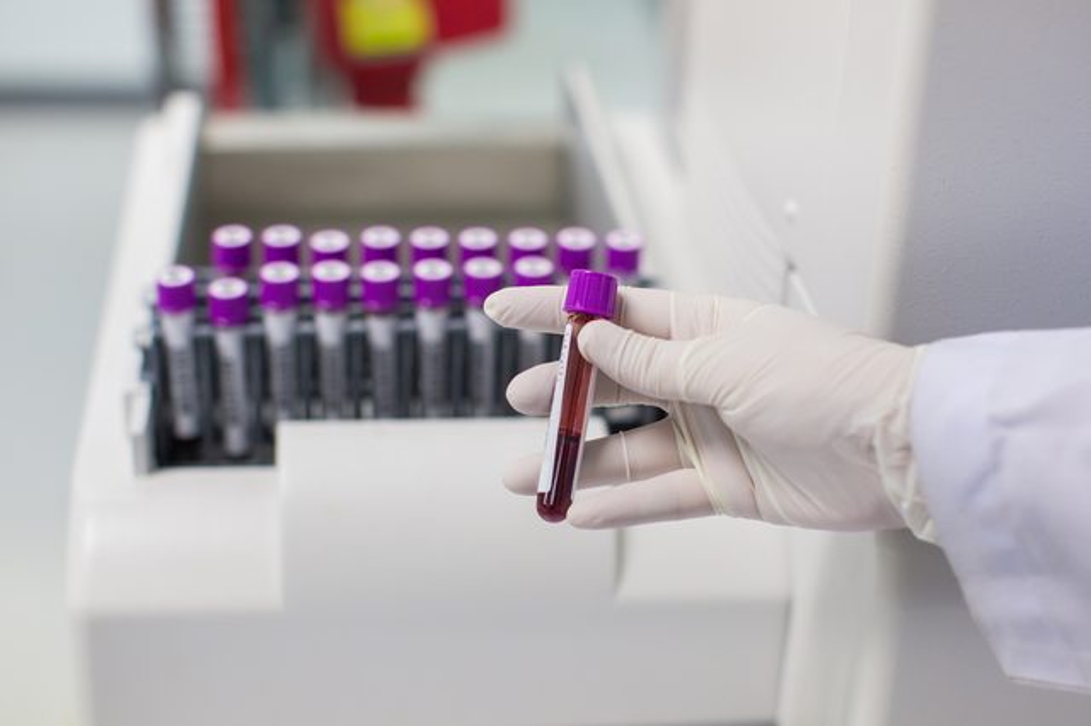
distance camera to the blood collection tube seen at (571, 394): 71 cm
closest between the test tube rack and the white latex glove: the white latex glove
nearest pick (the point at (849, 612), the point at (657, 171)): the point at (849, 612)
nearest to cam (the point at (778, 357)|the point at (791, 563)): the point at (778, 357)
